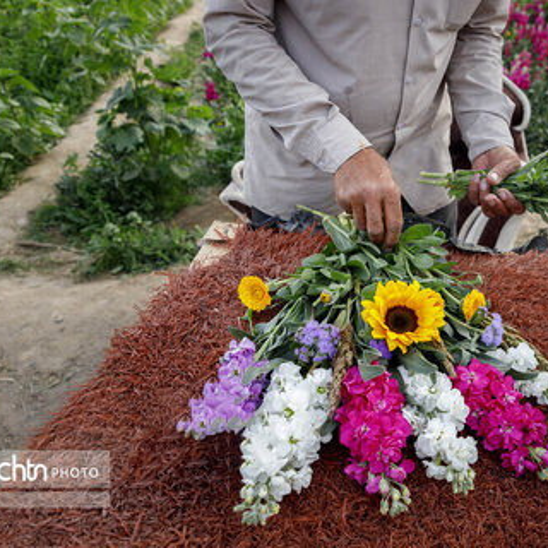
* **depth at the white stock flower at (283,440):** 38 inches.
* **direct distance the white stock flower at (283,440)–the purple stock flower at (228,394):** 4 inches.
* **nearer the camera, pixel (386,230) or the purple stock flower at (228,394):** The purple stock flower at (228,394).
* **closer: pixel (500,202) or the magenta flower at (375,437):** The magenta flower at (375,437).
